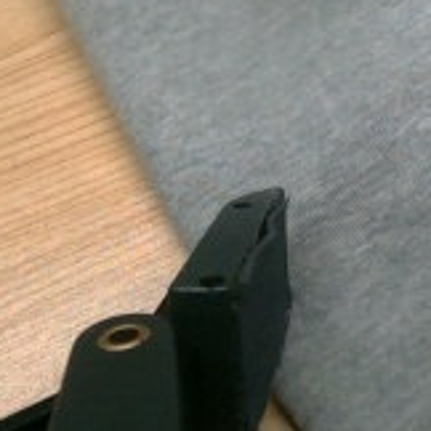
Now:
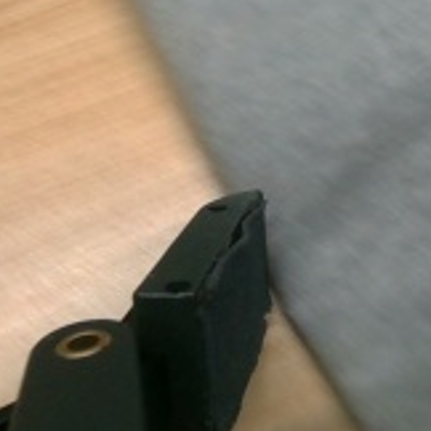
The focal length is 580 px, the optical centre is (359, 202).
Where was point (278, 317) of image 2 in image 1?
hidden
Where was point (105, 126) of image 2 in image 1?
[72, 167]
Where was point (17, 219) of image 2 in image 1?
out of view
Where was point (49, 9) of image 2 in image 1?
[26, 65]
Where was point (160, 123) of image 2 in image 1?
[125, 162]
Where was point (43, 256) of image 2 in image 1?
[6, 291]
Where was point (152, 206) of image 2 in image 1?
[114, 239]
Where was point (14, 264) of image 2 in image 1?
out of view
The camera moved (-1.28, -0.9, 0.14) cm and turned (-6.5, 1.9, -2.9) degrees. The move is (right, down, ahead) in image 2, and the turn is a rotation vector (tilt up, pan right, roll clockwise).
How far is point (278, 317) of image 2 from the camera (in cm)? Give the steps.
Match in image 1: hidden, so can't triangulate
Depth: about 9.2 cm
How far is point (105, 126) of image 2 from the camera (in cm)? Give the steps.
Match in image 1: (72, 167)
Lens distortion: small
Corrected for the turn = (72, 167) rotated by (6.5, -1.9, 2.9) degrees = (47, 83)
Disparity in x = 47 - 105 = -58 px
Pixels from centre = 47 - 359 = -312 px
Depth = (focal length * move right - pixels from centre * move ahead) / disparity = (580 * (-1.28) - (-312) * 0.14) / (-58) = (-742.4 - (-43.68)) / (-58) = -698.72 / (-58) = 12.0 cm
